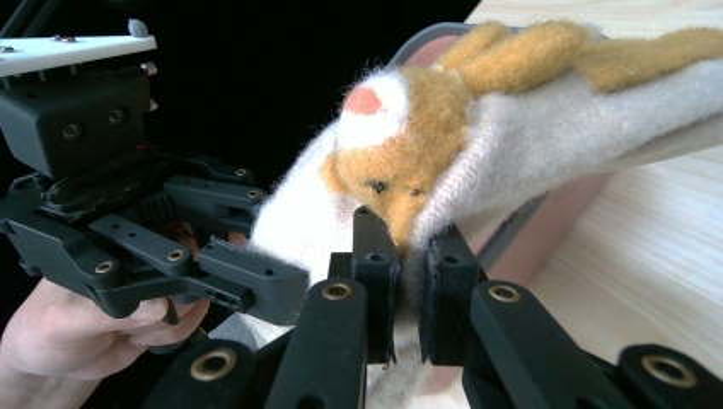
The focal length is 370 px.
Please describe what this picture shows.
Two black mechanical grippers, one of them held by a person's hand, are at a pale woolly fabric item decorated with a golden-brown animal figure, with a pink and grey container behind it on a light wooden surface.
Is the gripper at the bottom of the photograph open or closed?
The gripper is nearly closed, with only a narrow gap between its jaws.
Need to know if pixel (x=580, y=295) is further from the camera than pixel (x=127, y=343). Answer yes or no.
Yes
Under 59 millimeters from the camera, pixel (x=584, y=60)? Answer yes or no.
No
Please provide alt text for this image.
Black grippers handling a pale woollen item with a fuzzy animal decoration.
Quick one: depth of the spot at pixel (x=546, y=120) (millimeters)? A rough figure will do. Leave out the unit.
92
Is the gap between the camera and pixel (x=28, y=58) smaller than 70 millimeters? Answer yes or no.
No
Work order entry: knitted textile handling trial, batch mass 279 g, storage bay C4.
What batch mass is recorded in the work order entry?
279 g
